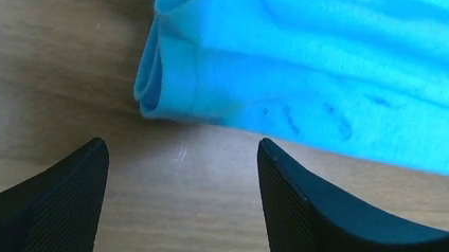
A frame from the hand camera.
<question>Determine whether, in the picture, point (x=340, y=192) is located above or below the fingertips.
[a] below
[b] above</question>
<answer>a</answer>
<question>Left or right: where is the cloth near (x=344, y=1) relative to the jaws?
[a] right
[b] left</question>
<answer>a</answer>
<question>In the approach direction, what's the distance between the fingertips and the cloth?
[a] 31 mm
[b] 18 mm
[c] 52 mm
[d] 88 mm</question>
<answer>c</answer>
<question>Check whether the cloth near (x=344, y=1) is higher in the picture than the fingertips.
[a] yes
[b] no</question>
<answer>a</answer>
